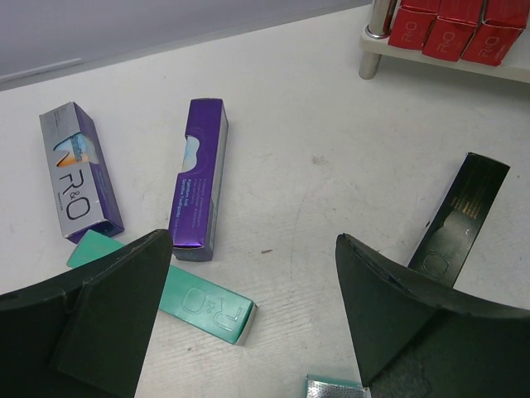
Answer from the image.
(1) In the photo, does the teal carton at [216, 310] lie right or left of the silver-and-purple carton at [85, 201]?
Solution: Right
(2) Answer left or right: which side of the purple carton at [197, 190] is the hand on in the photo?
Solution: Right
(3) Should the teal carton at [216, 310] go down or up in the frame in order to reach the purple carton at [197, 190]?
Solution: Up
(4) moving the gripper 47 mm forward: do the fingertips end up past the teal carton at [216, 310]? (Y/N)
Solution: Y
